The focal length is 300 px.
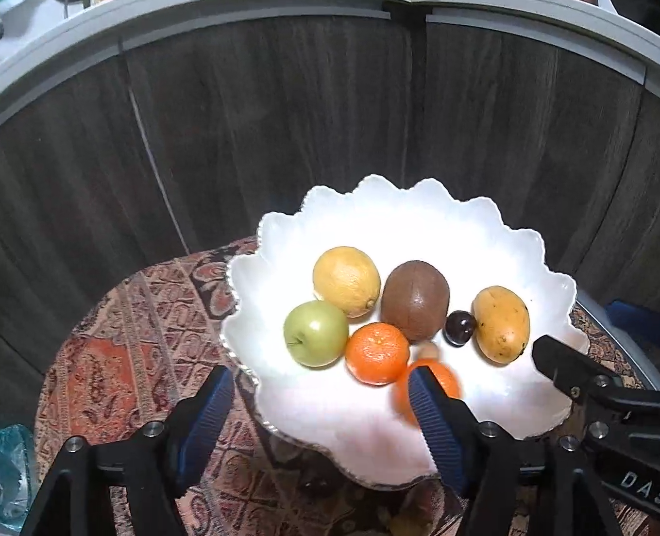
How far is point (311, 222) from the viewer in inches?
11.28

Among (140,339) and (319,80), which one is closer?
(140,339)

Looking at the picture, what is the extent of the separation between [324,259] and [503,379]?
178 millimetres

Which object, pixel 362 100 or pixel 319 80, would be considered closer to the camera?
pixel 319 80

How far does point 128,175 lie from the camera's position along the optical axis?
310 millimetres

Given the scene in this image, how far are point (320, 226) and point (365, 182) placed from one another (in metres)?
0.069

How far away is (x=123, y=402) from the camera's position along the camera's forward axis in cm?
19.7

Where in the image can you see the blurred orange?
(446, 380)

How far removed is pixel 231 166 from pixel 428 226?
278mm

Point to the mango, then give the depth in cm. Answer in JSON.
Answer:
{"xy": [502, 325], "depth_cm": 19.9}

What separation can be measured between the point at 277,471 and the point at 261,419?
0.072 m

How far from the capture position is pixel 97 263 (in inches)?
13.42

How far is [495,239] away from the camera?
267mm

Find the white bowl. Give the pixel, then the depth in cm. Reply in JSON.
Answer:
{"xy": [509, 235], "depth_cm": 25.7}

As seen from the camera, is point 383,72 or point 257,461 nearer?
point 257,461

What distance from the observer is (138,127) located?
284 mm

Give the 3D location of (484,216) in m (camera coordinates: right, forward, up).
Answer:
(0.159, 0.275, 0.056)

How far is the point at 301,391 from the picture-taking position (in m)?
0.193

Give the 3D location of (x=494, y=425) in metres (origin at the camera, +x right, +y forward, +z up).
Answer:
(0.050, 0.070, -0.046)

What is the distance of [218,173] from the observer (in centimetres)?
38.7
